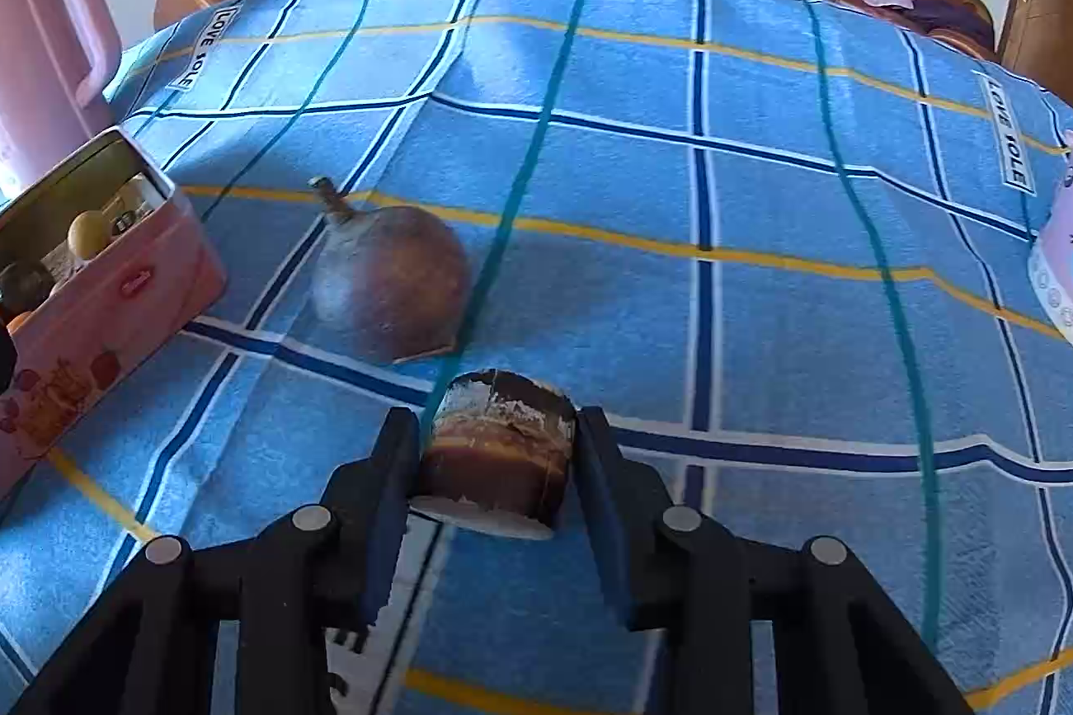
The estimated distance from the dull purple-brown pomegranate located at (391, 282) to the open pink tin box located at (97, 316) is 4.6 inches.
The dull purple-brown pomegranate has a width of 1.8 inches.
